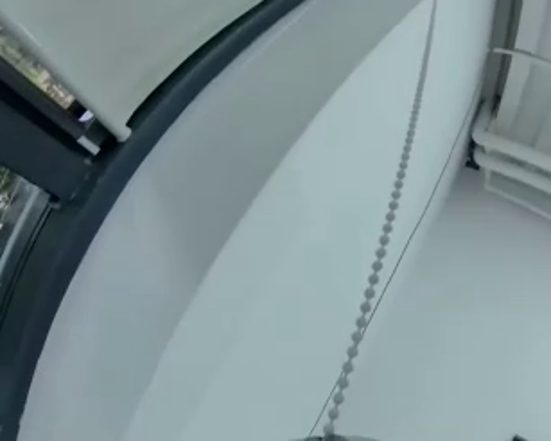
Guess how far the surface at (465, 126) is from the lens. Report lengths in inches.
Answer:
47.5 in
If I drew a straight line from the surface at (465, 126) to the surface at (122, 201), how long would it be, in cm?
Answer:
149.0 cm
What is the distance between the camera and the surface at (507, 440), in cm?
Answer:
82.9 cm
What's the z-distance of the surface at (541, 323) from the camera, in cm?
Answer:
108.9 cm
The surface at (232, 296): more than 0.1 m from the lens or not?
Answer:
yes
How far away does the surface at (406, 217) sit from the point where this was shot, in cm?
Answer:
75.9 cm
